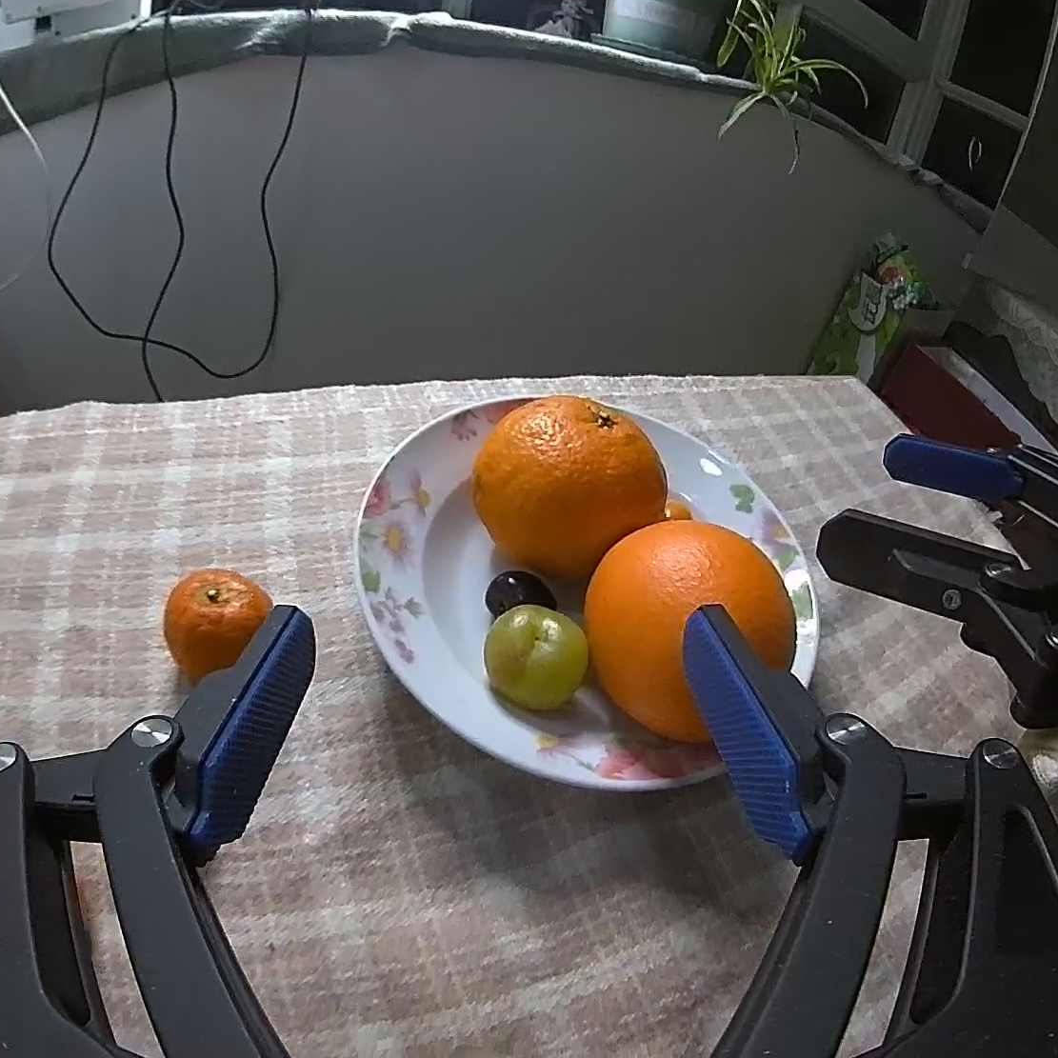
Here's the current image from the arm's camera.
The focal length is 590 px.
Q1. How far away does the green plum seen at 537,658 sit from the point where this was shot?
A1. About 16.6 cm.

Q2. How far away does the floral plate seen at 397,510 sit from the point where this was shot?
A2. About 21.1 cm.

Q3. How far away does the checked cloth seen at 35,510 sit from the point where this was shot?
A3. About 20.4 cm.

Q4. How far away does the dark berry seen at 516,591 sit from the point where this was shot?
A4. About 20.0 cm.

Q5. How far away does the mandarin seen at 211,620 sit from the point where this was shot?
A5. About 15.9 cm.

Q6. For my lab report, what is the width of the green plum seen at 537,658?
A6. It's about 3.2 cm across.

